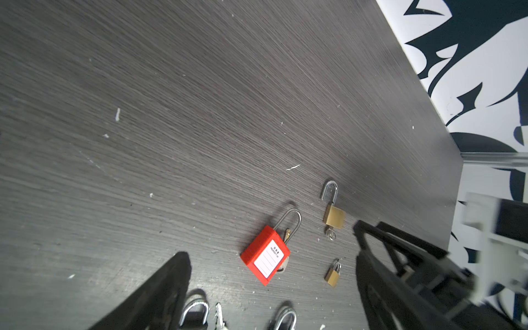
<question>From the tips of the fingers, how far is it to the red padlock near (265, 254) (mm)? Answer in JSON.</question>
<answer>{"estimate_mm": 122}</answer>
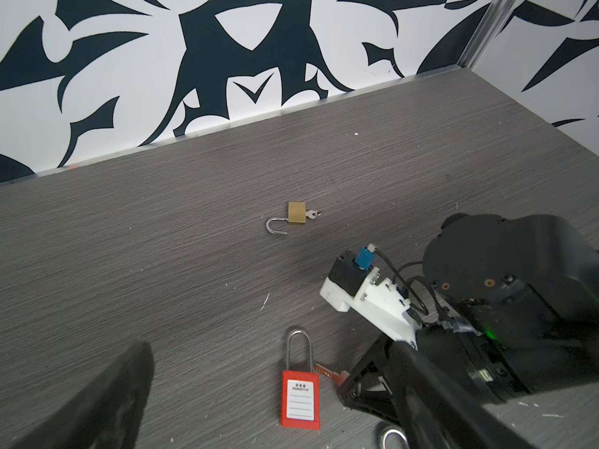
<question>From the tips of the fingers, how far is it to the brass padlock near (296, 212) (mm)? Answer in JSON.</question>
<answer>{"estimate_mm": 308}</answer>
